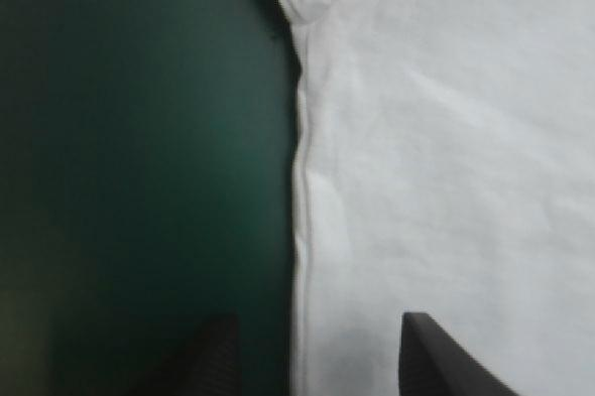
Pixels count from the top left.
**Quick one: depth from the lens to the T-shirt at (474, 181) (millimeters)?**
140 millimeters.

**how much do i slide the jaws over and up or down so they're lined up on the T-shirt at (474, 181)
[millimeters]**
Right: 42 millimeters; up: 32 millimeters.

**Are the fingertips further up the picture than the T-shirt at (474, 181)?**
No.

